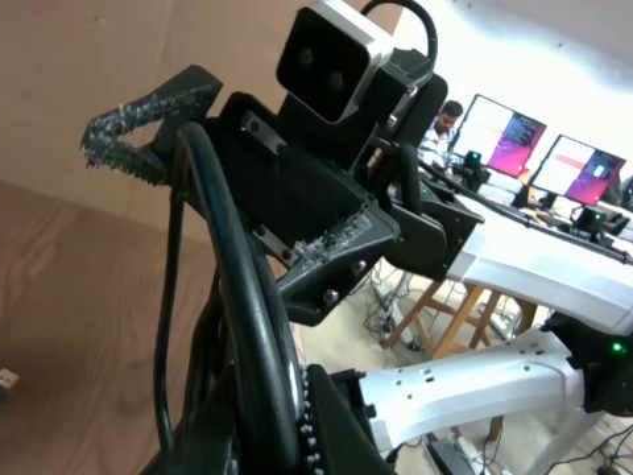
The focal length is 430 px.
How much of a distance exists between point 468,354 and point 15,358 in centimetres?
52.9

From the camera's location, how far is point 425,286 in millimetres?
3073

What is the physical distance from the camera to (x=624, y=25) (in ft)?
12.313

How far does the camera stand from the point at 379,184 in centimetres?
29.8

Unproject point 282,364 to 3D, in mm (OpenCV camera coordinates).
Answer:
(-6, 22, 73)

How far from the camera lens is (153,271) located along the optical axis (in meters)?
0.776

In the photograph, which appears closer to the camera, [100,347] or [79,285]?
[100,347]

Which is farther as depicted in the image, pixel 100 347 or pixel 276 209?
pixel 100 347

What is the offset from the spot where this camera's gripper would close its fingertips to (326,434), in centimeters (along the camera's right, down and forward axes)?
(1.1, -0.4, -2.9)

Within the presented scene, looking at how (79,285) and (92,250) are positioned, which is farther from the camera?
(92,250)

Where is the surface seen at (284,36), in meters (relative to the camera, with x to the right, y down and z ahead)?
(-0.062, -0.381, 0.807)

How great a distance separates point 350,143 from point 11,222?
2.501ft

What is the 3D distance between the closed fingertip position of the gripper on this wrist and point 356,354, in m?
2.359

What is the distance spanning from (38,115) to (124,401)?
605 mm

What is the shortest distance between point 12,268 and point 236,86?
1.678ft

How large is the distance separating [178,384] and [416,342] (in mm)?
2276

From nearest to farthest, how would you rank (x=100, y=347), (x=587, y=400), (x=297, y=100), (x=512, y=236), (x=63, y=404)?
1. (x=297, y=100)
2. (x=512, y=236)
3. (x=587, y=400)
4. (x=63, y=404)
5. (x=100, y=347)

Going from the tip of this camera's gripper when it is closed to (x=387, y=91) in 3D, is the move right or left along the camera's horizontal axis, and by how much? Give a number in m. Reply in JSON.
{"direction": "right", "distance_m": 0.041}

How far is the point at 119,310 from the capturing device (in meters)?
0.646

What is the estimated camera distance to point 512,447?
212.8cm

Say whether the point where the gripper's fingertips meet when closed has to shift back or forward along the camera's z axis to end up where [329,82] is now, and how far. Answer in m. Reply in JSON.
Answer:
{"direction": "forward", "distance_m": 0.101}

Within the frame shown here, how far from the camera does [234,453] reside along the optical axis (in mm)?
64

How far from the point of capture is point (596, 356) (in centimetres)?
40.5

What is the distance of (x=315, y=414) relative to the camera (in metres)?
0.072

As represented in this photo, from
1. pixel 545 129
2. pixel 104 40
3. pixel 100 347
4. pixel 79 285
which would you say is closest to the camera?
pixel 100 347

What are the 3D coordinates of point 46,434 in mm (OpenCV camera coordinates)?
(-292, 214, 435)
